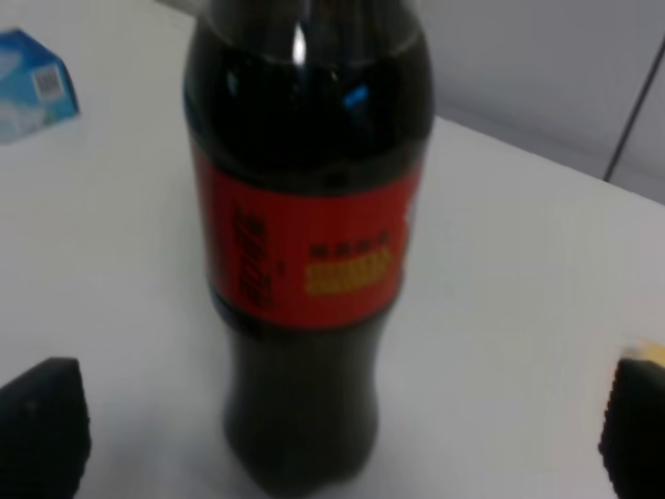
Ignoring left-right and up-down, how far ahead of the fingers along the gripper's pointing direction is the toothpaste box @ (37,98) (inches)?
12.9
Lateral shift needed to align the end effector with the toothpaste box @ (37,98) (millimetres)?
186 to the left
